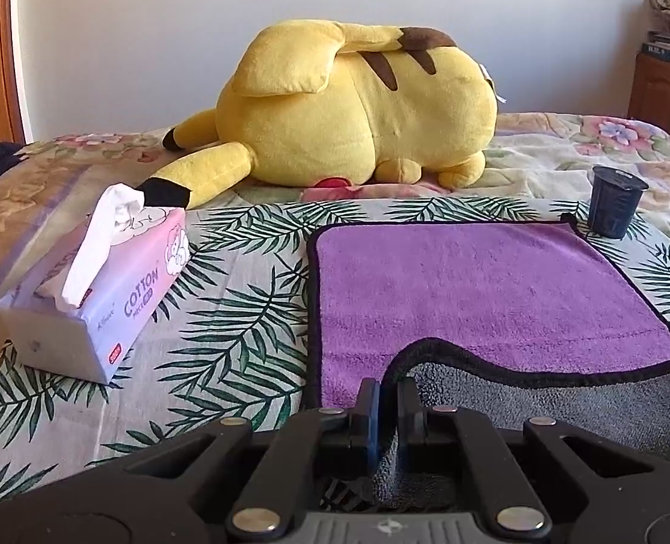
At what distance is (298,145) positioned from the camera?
0.504 metres

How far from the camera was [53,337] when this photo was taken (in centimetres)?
23.0

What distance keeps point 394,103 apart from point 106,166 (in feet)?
1.416

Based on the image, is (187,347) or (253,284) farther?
(253,284)

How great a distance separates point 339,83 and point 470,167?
0.685ft

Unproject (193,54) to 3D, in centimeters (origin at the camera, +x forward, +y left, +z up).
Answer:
(133.4, 49.6, 72.9)

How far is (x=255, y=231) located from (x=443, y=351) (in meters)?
0.284

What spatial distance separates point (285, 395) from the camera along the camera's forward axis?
238mm

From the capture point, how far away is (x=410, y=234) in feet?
1.303

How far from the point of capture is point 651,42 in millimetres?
1249

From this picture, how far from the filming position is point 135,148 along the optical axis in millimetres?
688

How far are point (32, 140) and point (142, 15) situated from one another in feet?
2.142

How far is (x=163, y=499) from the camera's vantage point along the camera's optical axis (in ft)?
0.208

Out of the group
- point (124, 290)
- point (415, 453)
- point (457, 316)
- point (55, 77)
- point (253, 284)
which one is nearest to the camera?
point (415, 453)

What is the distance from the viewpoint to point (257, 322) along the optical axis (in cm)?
29.8

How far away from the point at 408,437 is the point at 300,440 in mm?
27

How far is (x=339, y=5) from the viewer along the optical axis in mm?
1281

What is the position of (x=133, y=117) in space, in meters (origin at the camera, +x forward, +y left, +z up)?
(1.430, 0.738, 0.551)

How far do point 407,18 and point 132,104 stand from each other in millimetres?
995

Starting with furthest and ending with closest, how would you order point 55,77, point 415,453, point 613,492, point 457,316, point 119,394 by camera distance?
point 55,77
point 457,316
point 119,394
point 415,453
point 613,492

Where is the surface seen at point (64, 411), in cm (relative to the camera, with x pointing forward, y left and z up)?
(22.5, 16.7, -8.1)

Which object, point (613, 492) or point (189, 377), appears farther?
point (189, 377)

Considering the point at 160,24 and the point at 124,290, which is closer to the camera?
the point at 124,290
